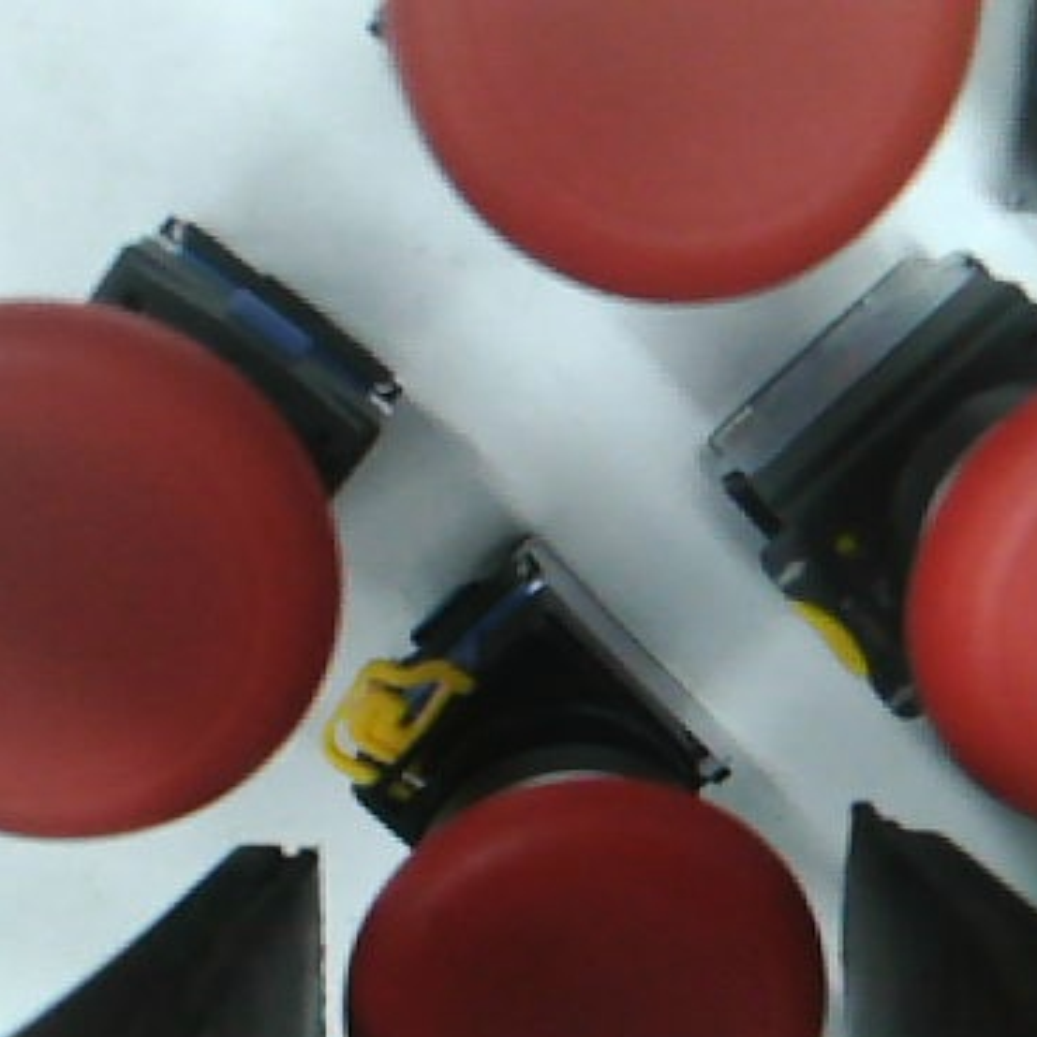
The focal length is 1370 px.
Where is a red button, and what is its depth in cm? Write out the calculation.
Pixel: (51, 574)
Endpoints: (50, 304), (50, 833)
Apparent span = 833 - 304 = 529 px
Actual span: about 3.7 cm
Depth = focal length * actual span / apparent span = 1370 * 3.7 / 529 = 9.6 cm
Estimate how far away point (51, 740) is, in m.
0.096
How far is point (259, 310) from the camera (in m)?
0.132
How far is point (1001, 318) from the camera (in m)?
0.138
